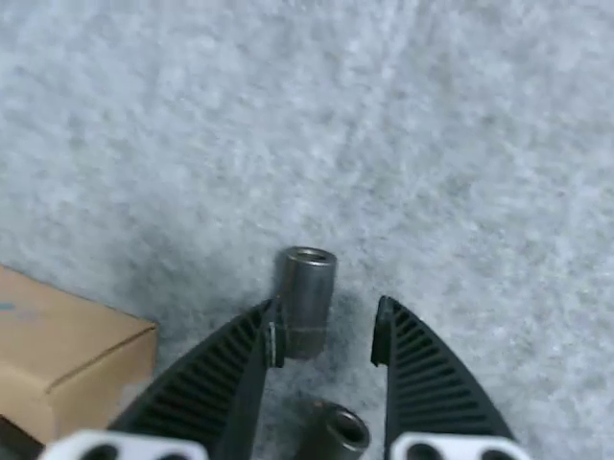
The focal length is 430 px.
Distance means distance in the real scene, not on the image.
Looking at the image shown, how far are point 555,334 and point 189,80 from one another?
0.147 metres

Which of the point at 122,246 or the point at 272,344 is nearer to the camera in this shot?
the point at 272,344

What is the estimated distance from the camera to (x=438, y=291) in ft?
0.457

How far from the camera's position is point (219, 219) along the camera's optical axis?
158mm

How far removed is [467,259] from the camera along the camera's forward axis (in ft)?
0.445

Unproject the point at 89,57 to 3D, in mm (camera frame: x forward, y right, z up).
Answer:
(164, -86, 65)

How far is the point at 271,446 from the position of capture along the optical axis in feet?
0.543

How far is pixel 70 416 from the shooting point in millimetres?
134

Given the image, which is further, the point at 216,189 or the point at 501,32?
the point at 216,189

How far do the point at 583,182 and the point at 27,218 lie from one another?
0.208 metres

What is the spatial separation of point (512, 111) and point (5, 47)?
0.637 feet

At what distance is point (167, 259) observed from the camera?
167mm

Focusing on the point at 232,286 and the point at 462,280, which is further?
the point at 232,286

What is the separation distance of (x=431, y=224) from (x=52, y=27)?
16.1 cm

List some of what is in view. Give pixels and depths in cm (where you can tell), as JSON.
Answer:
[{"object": "smooth metal sleeve", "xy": [307, 300]}, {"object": "cardboard box", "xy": [68, 335], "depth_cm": 14.9}]

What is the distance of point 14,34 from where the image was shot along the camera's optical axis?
17.2 centimetres

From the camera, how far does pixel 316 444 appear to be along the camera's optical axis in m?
0.146

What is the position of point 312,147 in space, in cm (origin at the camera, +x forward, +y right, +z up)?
(14.4, -0.2, 2.8)
